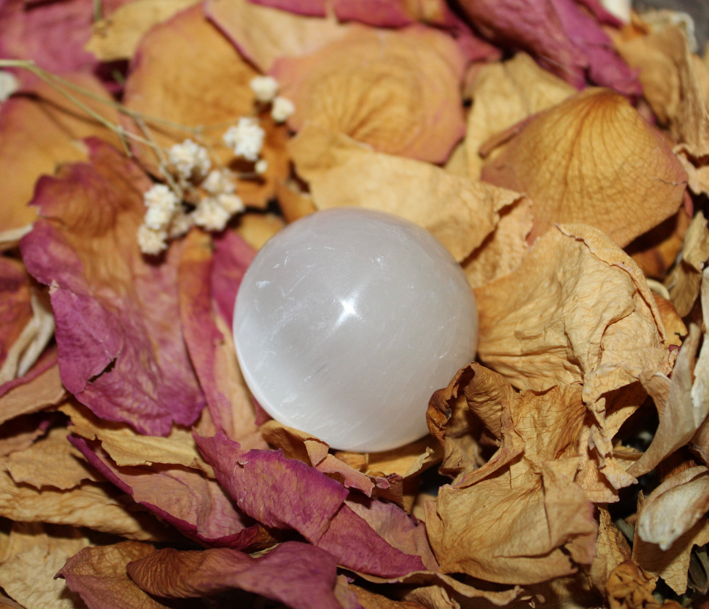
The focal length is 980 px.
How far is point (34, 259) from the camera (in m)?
0.13
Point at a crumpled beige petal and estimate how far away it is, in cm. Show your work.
Location: (399, 189)
Edge pixels: (288, 147), (497, 221)
Span in pixels = √((497 − 288)² + (221 − 147)²) = 222 px
Actual span ≈ 3.1 cm
Distance = focal length × actual span / span in pixels = 980 × 3.1 / 222 = 13.7 cm
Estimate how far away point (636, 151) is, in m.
0.13
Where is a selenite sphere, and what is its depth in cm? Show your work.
Location: (353, 326)
Edge pixels: (298, 429), (410, 222)
Span in pixels = √((410 − 298)² + (429 − 222)²) = 235 px
Actual span ≈ 2.9 cm
Distance = focal length × actual span / span in pixels = 980 × 2.9 / 235 = 12.1 cm
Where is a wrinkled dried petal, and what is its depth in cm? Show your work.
Location: (112, 295)
Edge pixels: (71, 165), (152, 433)
Span in pixels = √((152 − 71)² + (433 − 165)²) = 280 px
Actual span ≈ 3.8 cm
Distance = focal length × actual span / span in pixels = 980 × 3.8 / 280 = 13.3 cm
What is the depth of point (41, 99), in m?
0.14
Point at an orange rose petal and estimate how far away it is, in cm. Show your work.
Location: (592, 167)
Edge pixels: (502, 150), (685, 185)
Span in pixels = √((685 − 502)² + (185 − 150)²) = 186 px
Actual span ≈ 2.4 cm
Distance = focal length × actual span / span in pixels = 980 × 2.4 / 186 = 12.6 cm
